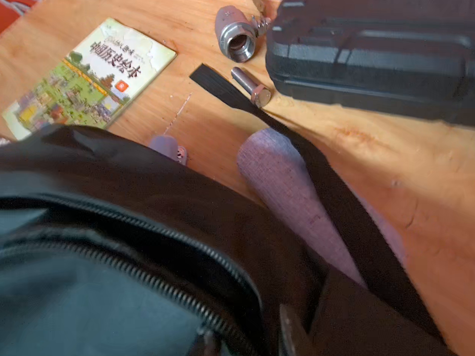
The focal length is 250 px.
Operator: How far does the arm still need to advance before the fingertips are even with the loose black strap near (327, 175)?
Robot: Ignoring sideways offset, the loose black strap near (327, 175) is ahead of the fingertips along the tool axis by 4.8 inches.
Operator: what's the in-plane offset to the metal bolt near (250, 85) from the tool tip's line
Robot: The lateral and vertical move bringing the gripper in line with the metal bolt near (250, 85) is 0.2 inches right and 1.7 inches up.
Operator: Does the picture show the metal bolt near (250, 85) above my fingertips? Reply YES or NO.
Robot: YES.
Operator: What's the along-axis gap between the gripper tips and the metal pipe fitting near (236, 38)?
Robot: The along-axis distance from the fingertips to the metal pipe fitting near (236, 38) works out to 11.4 inches.
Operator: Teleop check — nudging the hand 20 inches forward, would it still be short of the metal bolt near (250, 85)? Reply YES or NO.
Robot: NO.
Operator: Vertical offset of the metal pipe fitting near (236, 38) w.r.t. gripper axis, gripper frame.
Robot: On the wrist cam picture, the metal pipe fitting near (236, 38) is away from where the fingers aim, vertically, by 3.5 inches up.
